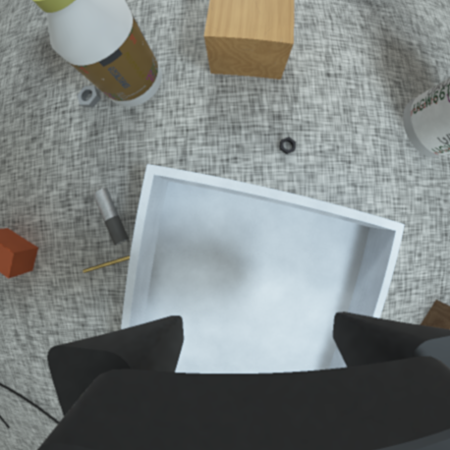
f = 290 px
approach-axis distance from the jaw tips to the bin at x=253, y=271 = 10.4 cm
approach-axis distance from the jaw tips to the nut at x=289, y=140 = 10.3 cm
approach-axis distance from the jaw tips to the battery at x=110, y=216 = 9.2 cm
approach-axis distance from the jaw tips to the block at x=250, y=28 = 4.4 cm
